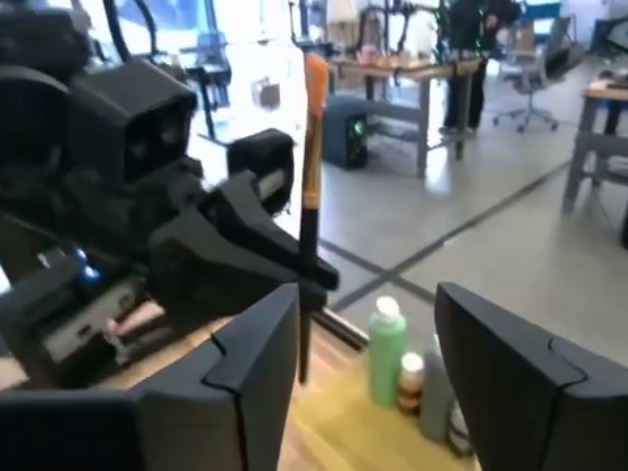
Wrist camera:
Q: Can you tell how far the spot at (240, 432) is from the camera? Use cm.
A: Close to 6.3 cm.
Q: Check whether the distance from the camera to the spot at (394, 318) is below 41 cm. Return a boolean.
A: false
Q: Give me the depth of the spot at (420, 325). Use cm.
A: It's 195.8 cm away.
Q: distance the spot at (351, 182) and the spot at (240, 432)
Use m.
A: About 3.469 m.
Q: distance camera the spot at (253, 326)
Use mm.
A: Roughly 81 mm.
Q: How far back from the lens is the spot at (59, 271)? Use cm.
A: Close to 16.9 cm.
